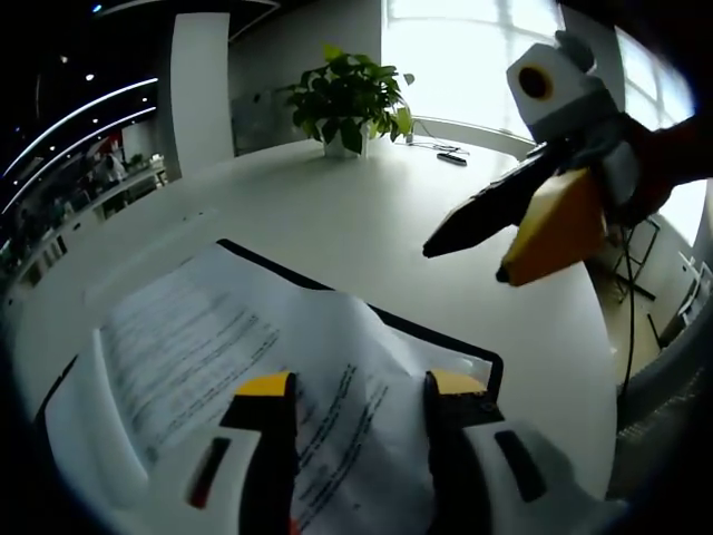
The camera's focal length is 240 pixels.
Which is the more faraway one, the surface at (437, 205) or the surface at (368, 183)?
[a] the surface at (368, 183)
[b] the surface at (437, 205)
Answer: a
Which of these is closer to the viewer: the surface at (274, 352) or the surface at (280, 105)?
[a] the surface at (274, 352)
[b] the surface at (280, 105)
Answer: a
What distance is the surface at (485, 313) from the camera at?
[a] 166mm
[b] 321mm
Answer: a
